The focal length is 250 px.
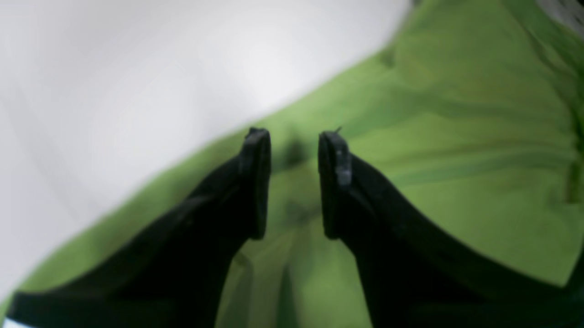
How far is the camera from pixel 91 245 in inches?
6.27

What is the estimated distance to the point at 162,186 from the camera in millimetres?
171

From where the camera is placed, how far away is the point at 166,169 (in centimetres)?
17.3

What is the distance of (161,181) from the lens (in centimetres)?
17.1

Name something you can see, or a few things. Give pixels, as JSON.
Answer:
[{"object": "table", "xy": [137, 90]}]

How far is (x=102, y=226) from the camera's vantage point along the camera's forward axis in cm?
16.2

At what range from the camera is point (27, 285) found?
0.492 feet

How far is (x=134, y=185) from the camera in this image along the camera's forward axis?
6.69 inches
